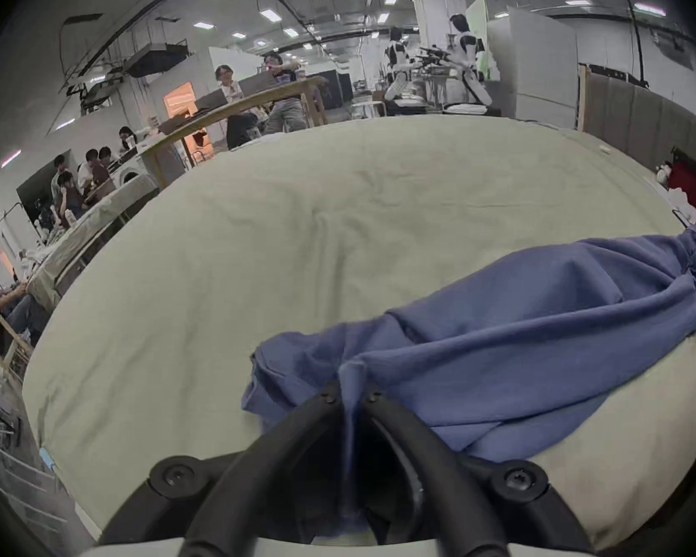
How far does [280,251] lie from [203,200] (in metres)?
0.343

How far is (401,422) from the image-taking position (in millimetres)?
76

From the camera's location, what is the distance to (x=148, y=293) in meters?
0.225

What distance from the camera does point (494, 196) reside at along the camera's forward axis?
0.813ft

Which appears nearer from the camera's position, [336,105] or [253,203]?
[253,203]

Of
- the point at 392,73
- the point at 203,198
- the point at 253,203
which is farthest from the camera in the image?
the point at 392,73

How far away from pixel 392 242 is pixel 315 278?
0.077 meters

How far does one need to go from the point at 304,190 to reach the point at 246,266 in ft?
0.539

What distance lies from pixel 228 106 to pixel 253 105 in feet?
0.599

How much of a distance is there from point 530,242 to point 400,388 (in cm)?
18.1

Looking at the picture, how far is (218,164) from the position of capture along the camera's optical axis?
72.7 cm

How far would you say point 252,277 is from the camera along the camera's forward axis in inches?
8.18

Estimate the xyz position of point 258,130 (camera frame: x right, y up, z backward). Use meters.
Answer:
(-0.943, 1.562, -2.092)

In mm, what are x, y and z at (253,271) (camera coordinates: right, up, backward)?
(-89, 7, -214)

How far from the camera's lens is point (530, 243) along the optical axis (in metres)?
0.181

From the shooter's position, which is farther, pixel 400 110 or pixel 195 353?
pixel 400 110

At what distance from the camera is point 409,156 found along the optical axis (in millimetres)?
382

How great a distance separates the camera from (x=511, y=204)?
230mm

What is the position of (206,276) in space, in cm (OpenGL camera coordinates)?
(-14.9, 0.2, -22.3)

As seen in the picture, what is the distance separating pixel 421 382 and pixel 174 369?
179mm

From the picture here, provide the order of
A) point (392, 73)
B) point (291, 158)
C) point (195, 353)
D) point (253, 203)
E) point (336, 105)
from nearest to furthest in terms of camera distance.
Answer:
point (195, 353) < point (253, 203) < point (291, 158) < point (392, 73) < point (336, 105)

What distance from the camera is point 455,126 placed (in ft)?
1.840
